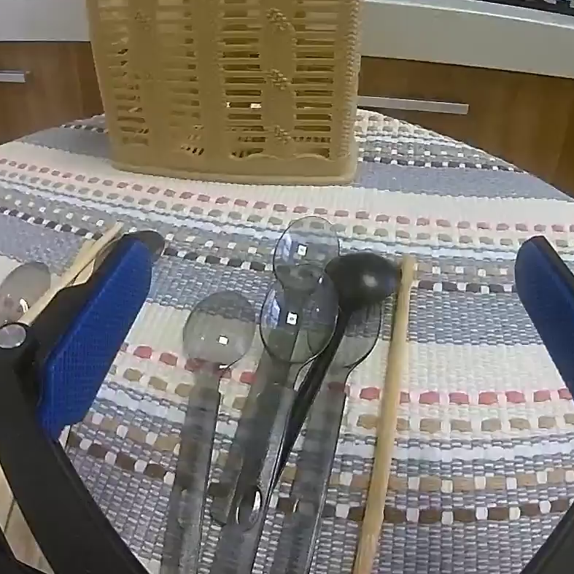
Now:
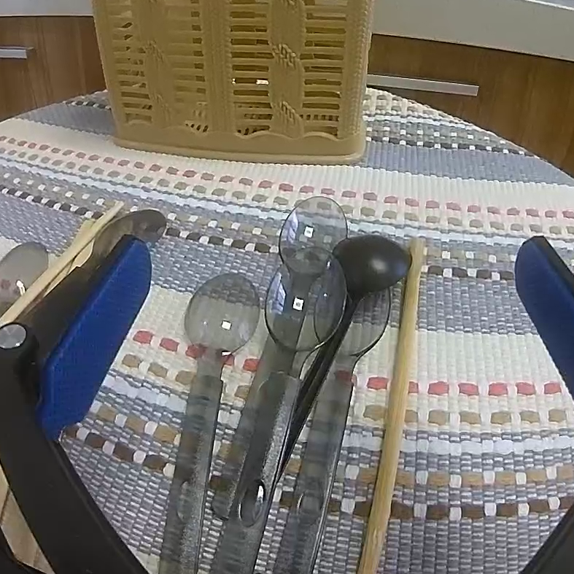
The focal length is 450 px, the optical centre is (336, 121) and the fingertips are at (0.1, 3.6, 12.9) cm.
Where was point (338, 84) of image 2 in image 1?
[329, 107]
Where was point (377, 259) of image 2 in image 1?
[368, 275]
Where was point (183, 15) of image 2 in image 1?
[177, 42]
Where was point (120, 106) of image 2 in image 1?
[117, 129]
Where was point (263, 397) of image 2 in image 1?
[260, 408]
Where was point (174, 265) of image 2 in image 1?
[172, 283]
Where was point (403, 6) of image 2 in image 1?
[391, 28]
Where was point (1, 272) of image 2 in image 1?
[5, 291]
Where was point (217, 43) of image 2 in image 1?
[211, 68]
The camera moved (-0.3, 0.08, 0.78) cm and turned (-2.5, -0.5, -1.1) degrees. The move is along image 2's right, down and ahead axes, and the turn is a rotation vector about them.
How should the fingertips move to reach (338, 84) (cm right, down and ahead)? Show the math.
In image 1: (329, 107)
Lens distortion: small
Corrected for the turn = (329, 107) rotated by (2.5, 0.5, 1.1) degrees = (333, 87)
Shift in x = 333 - 338 = -5 px, too small to triangulate
Estimated depth ~ 24.7 cm
Right of the camera = (x - centre x) * depth / focal length = (338 - 336) * 24.7 / 450 = 0.1 cm
Down from the camera = (y - centre y) * depth / focal length = (84 - 121) * 24.7 / 450 = -2.0 cm
From the fingertips = (right, down, depth) - fingertips = (0.1, -2.0, 24.7) - (0.1, 3.6, 12.9) = (0.0, -5.6, 11.8) cm
Between the fingers? no
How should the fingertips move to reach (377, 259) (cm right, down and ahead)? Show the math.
In image 1: (368, 275)
Lens distortion: small
Corrected for the turn = (368, 275) rotated by (2.5, 0.5, 1.1) degrees = (369, 254)
Shift in x = 369 - 377 = -8 px, too small to triangulate
Estimated depth ~ 18.1 cm
Right of the camera ~ 1.7 cm
Down from the camera ~ 5.7 cm
From the fingertips = (right, down, depth) - fingertips = (1.7, 5.7, 18.1) - (0.1, 3.6, 12.9) = (1.6, 2.1, 5.2) cm
Between the fingers? no
